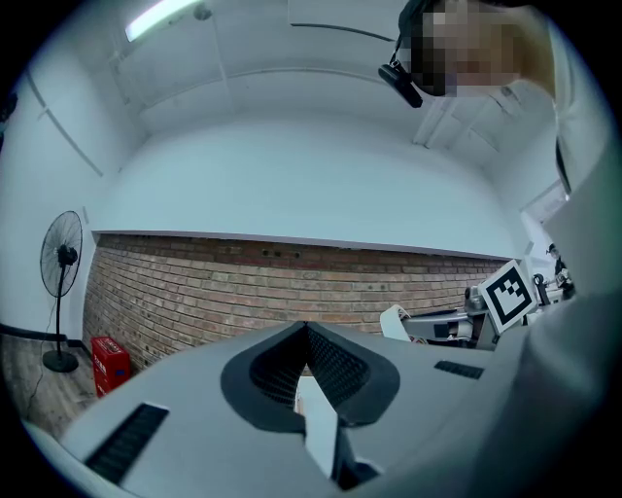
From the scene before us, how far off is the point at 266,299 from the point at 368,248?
0.693 metres

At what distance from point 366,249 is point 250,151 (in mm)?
1253

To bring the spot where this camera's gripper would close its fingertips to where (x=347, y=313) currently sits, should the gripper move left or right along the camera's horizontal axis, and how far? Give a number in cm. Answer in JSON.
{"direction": "right", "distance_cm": 20.6}

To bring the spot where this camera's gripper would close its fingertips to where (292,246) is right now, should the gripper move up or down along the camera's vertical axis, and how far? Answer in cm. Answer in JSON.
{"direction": "up", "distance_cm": 7.0}

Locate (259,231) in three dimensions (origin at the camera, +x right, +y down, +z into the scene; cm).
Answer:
(-29.5, -10.5, 81.3)

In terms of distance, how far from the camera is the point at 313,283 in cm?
86.7

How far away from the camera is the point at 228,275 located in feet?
2.808

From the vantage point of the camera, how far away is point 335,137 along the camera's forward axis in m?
1.212

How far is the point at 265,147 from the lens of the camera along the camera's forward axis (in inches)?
43.37

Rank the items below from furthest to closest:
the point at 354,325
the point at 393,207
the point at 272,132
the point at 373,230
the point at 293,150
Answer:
the point at 272,132 > the point at 293,150 > the point at 393,207 > the point at 373,230 > the point at 354,325

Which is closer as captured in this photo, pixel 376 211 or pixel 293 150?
pixel 376 211

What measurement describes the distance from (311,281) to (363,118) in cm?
211.8

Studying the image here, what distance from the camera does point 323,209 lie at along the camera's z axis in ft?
2.914

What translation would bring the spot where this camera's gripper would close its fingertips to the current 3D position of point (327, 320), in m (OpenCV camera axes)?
(0.083, 0.358, 0.681)

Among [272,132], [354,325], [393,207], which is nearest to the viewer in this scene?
[354,325]

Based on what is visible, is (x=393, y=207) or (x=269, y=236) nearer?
(x=269, y=236)

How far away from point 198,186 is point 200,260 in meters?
0.579

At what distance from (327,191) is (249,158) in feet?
2.368

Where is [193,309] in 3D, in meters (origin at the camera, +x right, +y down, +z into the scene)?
(-0.763, 0.395, 0.762)

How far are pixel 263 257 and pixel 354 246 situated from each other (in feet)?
1.872

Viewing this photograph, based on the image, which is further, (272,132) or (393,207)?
(272,132)

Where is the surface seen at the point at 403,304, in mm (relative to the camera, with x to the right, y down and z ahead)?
(614, 370, 843)

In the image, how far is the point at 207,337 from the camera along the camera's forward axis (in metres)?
0.706

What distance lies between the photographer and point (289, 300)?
0.824 m

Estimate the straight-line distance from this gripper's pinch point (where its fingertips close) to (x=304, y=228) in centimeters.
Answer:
74.7

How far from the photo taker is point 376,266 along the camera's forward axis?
0.932 meters

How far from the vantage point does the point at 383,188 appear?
3.285 feet
